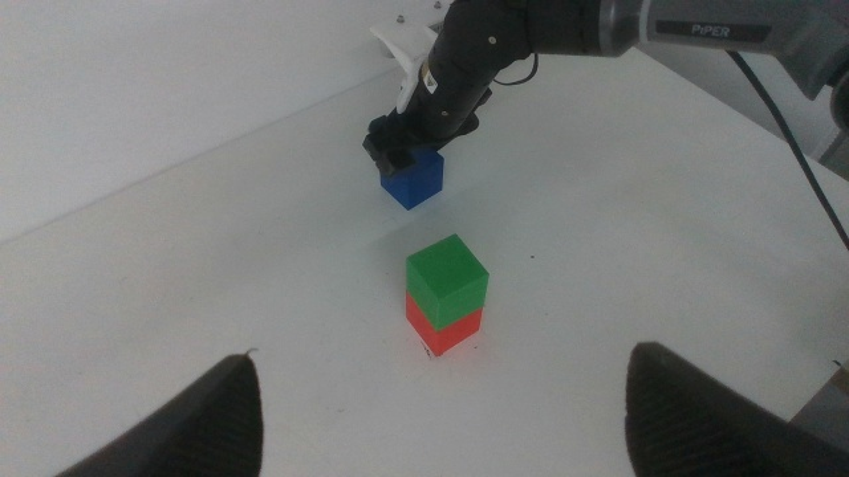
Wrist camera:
### How far in front of the tool tip does the green cube sit along the approach axis, ignoring sideways offset? I need it in cm.
34.2

